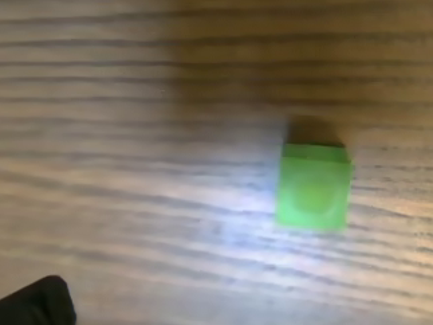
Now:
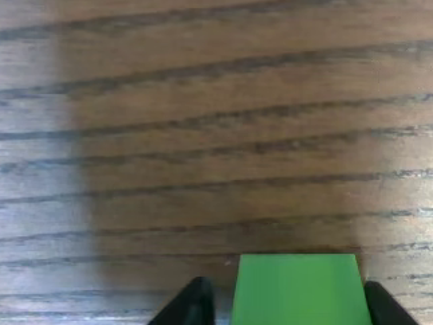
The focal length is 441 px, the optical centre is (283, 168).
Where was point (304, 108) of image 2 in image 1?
[326, 62]
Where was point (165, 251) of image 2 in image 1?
[244, 136]
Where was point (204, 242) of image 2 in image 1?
[266, 132]
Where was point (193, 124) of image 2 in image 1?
[270, 65]
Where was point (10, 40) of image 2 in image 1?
[188, 16]
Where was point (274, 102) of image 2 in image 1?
[311, 58]
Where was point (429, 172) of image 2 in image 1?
[387, 102]
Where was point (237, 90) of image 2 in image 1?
[294, 50]
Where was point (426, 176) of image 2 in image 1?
[386, 105]
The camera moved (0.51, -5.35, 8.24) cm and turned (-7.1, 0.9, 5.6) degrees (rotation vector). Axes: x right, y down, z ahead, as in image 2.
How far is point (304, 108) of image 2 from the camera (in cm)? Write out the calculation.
In image 1: (326, 62)
Lens distortion: small
Without the rotation = (326, 62) rotated by (7.1, -0.9, -5.6) degrees = (307, -1)
Shift in y = -1 − 108 = -109 px
Pixels from centre = -1 − 168 = -169 px
Depth = (focal length × move down − pixels from centre × move ahead) / shift = (441 × (-5.35) − (-169) × 8.24) / (-109) = (-2359.35 − (-1392.56)) / (-109) = -966.79 / (-109) = 8.9 cm
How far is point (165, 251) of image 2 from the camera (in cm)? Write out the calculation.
In image 1: (244, 136)
Lens distortion: small
Without the rotation = (244, 136) rotated by (7.1, -0.9, -5.6) degrees = (231, 85)
Shift in y = 85 − 251 = -166 px
Pixels from centre = 85 − 168 = -83 px
Depth = (focal length × move down − pixels from centre × move ahead) / shift = (441 × (-5.35) − (-83) × 8.24) / (-166) = (-2359.35 − (-683.92)) / (-166) = -1675.43 / (-166) = 10.1 cm
